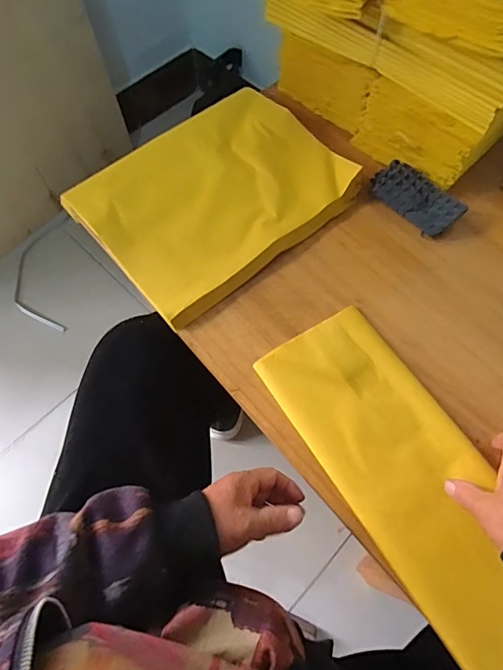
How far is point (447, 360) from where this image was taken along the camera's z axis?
45.0cm

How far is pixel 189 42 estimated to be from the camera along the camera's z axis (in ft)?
3.76

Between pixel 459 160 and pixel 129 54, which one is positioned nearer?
pixel 459 160

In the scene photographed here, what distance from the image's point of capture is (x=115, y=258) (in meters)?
0.50

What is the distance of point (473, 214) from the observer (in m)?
0.53

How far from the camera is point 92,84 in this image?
3.306 feet

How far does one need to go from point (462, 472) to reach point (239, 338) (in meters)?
0.25

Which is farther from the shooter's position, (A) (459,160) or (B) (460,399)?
(A) (459,160)

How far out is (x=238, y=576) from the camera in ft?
2.50

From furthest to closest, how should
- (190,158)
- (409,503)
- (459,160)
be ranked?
(190,158) → (459,160) → (409,503)

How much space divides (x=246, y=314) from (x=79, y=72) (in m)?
0.84

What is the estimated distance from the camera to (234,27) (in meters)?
1.18

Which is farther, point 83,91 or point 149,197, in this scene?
point 83,91

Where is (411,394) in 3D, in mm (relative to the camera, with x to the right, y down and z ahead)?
(157, 59, 428)

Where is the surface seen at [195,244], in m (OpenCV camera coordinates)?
(-0.063, -0.103, 0.495)

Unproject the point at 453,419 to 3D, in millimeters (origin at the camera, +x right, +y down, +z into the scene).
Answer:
(200, 84, 431)

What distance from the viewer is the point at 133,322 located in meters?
0.49

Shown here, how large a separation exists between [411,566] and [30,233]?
41.65 inches

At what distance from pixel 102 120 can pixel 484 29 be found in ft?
3.04

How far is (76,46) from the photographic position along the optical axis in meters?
0.94

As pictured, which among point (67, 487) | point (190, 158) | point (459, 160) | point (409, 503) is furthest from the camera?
point (190, 158)

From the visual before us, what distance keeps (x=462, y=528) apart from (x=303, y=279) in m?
0.29

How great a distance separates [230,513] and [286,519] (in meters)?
0.05
